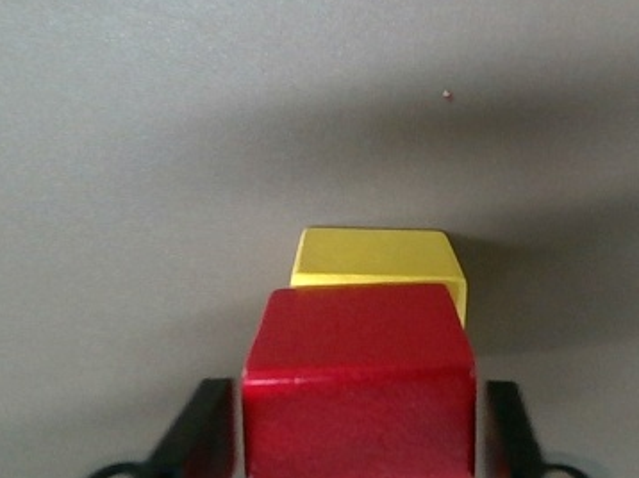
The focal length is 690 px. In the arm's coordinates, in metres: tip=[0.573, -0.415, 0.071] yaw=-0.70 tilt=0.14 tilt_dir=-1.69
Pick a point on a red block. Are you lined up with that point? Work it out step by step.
Red block: pixel (357, 432)
Where the gripper would land: (358, 415)
Error right in the image ≈ -0.001 m
Error up in the image ≈ 0.009 m (measured in the arm's xy plane; from this camera angle, the point appears below the landing spot)
Image right, in the arm's axes = (cos(yaw), sin(yaw)) = (cos(-0.70), sin(-0.70)) = (0.765, -0.644)
Image up, in the arm's axes = (-sin(yaw), cos(yaw)) = (0.644, 0.765)
Move = error right * image right + error up * image up = -0.001 * (0.765, -0.644) + 0.009 * (0.644, 0.765) = (0.005, 0.008) m
Target = tip + move = (0.573, -0.415) + (0.005, 0.008) = (0.578, -0.407) m
Distance to move = sqrt(0.005^2 + 0.008^2) = 0.009 m
Lined up (within 0.02 m)? 0.009 < 0.02, so yes
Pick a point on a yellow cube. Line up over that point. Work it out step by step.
Yellow cube: pixel (377, 254)
Where the gripper would land: (358, 415)
Error right in the image ≈ 0.007 m
Error up in the image ≈ 0.021 m
Image right, in the arm's axes = (cos(yaw), sin(yaw)) = (cos(-0.70), sin(-0.70)) = (0.765, -0.644)
Image up, in the arm's axes = (-sin(yaw), cos(yaw)) = (0.644, 0.765)
Move = error right * image right + error up * image up = 0.007 * (0.765, -0.644) + 0.021 * (0.644, 0.765) = (0.019, 0.012) m
Target = tip + move = (0.573, -0.415) + (0.019, 0.012) = (0.592, -0.403) m
Distance to move = sqrt(0.019^2 + 0.012^2) = 0.022 m
Lined up before moving (within 0.02 m)? 0.022 >= 0.02, so no
